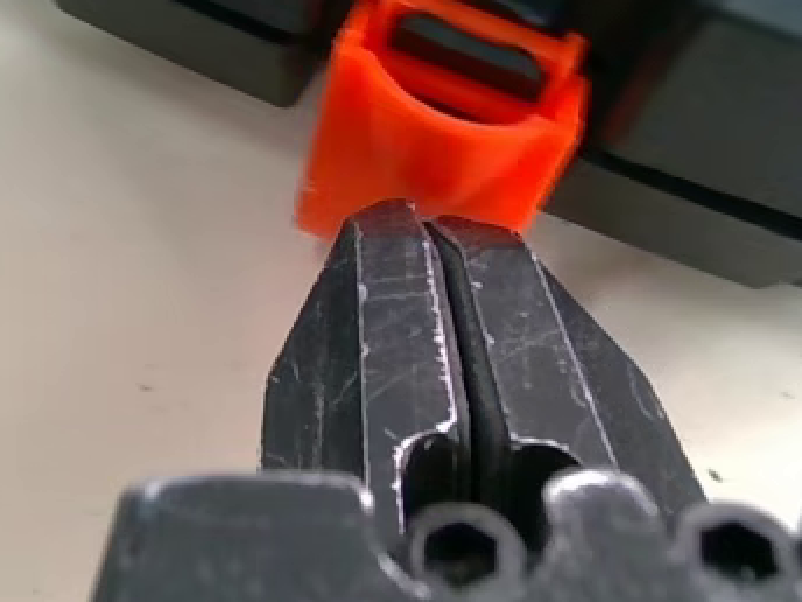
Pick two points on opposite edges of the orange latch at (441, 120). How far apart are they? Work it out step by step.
True size: about 2.6 cm
Edge pixels: (325, 93), (575, 151)
Size in the image = sqrt((575 - 325)^2 + (151 - 93)^2) = 257 px
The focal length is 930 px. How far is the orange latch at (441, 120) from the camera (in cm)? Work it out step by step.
Depth = focal length * true size / size in the image = 930 * 2.6 / 257 = 9.4 cm
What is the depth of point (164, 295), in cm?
12.8
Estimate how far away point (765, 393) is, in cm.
13.0
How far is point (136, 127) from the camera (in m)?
0.136
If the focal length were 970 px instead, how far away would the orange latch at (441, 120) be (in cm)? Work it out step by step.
Depth = focal length * true size / size in the image = 970 * 2.6 / 257 = 9.8 cm
